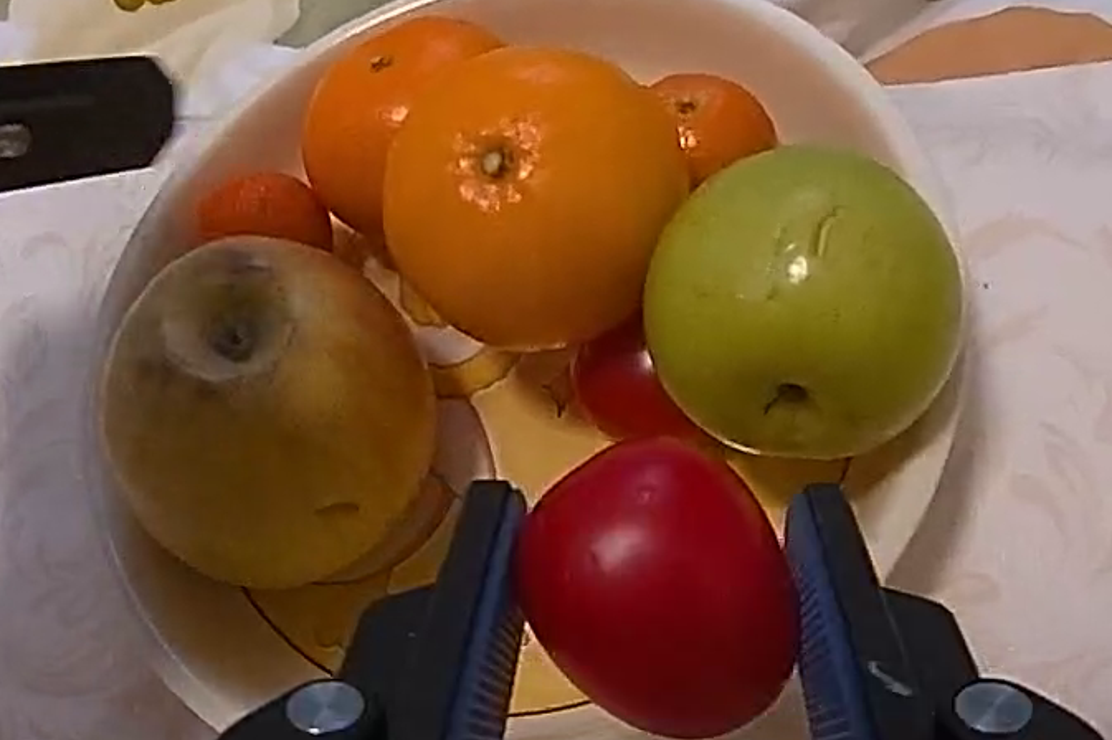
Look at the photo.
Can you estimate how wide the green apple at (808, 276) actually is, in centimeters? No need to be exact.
Around 5 centimeters, I'd say.

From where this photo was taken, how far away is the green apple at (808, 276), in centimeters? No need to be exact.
I'd say 16 centimeters.

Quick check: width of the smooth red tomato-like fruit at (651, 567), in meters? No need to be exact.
My estimate is 0.03 meters.

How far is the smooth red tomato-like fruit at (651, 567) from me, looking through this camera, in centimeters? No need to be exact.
Its depth is about 10 centimeters.

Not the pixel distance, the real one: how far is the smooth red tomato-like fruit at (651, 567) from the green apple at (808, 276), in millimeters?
I'd say 66 millimeters.

